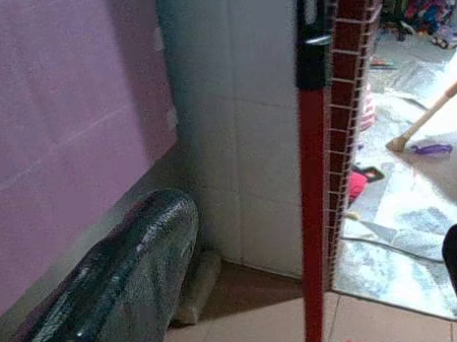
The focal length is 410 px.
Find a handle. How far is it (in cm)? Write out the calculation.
Location: (313, 38)
Edges: (297, 27), (326, 27)
Span in the image = 326 - 297 = 29 px
Actual span: about 1.9 cm
Distance from the camera = focal length * actual span / span in the image = 410 * 1.9 / 29 = 26.9 cm
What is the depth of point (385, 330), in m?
1.031
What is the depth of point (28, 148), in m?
0.474
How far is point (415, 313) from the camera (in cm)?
107.0
